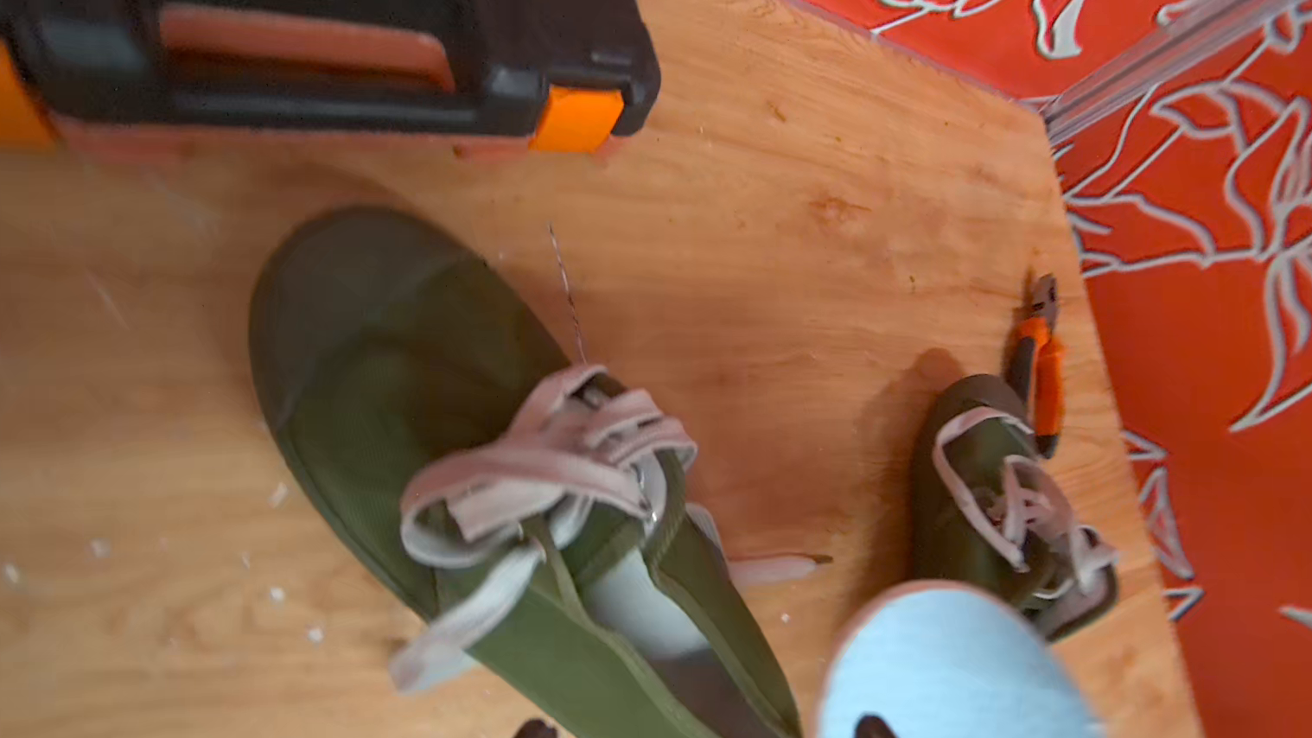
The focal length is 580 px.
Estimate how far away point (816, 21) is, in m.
0.439
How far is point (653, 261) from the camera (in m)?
0.313
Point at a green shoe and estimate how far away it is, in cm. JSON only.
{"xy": [487, 467], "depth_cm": 16.3}
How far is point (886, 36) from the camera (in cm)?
52.0
